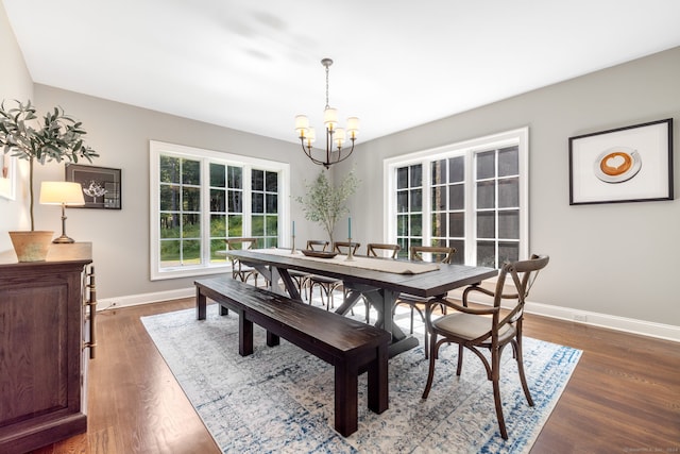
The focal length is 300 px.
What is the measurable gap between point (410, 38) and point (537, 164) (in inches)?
84.9

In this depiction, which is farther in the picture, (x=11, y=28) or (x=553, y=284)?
(x=553, y=284)

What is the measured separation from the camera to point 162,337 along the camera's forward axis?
9.23ft

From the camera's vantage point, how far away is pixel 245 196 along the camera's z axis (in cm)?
503

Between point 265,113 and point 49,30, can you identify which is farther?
point 265,113

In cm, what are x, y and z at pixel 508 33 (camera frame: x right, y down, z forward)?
(139, -160, 245)

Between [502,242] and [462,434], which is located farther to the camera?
[502,242]

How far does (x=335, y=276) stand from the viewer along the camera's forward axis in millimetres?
2127

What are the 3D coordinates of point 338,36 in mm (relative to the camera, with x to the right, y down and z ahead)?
(-13, -1590, 2480)

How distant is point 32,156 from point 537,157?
4.45 m

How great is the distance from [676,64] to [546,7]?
1.59 meters

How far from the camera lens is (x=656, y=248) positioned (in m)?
2.78

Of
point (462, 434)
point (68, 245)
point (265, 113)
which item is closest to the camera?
point (462, 434)

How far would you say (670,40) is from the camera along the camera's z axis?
8.43 feet

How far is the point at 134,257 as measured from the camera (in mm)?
3920

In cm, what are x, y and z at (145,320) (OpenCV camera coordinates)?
(-217, 104, 330)

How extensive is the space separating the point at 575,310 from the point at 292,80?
3.96 m

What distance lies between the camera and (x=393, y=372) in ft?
7.11

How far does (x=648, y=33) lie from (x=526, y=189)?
163 centimetres

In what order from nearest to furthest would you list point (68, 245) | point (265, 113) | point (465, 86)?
point (68, 245) → point (465, 86) → point (265, 113)

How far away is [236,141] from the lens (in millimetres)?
4840

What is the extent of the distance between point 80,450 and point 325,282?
7.49 feet

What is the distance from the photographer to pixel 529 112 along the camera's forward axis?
3533 millimetres
